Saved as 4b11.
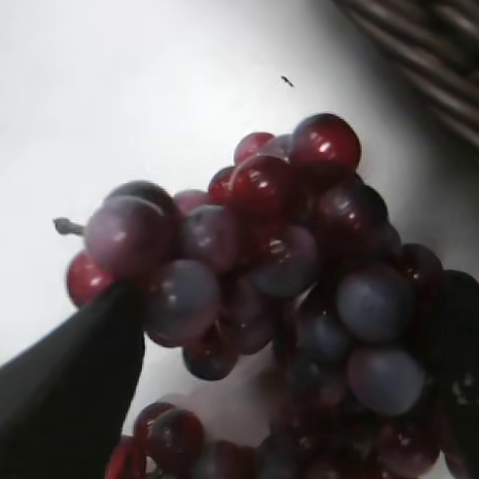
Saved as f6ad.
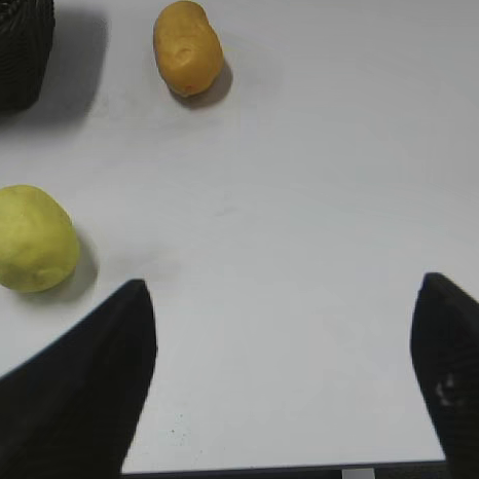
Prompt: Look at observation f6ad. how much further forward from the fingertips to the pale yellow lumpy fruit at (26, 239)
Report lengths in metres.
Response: Estimated 0.188 m.

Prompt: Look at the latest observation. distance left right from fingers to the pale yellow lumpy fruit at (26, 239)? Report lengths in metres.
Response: Probably 0.160 m left.

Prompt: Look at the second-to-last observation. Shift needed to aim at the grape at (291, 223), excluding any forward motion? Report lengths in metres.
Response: Correction is 0.001 m right and 0.018 m up.

